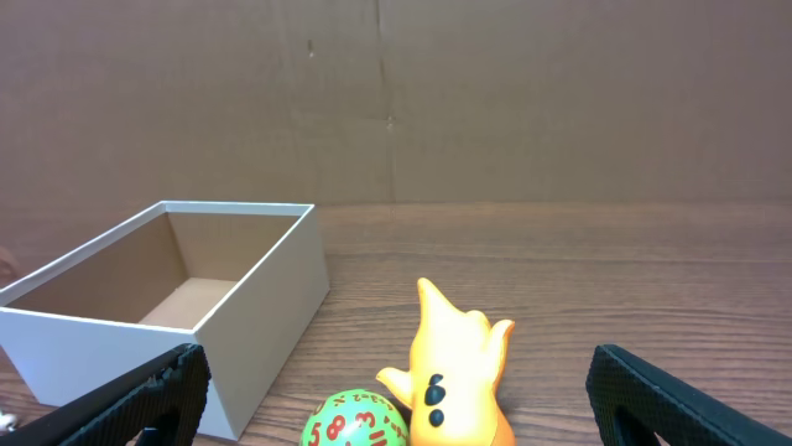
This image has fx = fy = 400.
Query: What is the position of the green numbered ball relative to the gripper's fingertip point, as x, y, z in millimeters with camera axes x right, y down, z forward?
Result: [-20, 74, 124]
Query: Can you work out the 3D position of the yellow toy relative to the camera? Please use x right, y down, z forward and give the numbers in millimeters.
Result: [32, 99, 237]
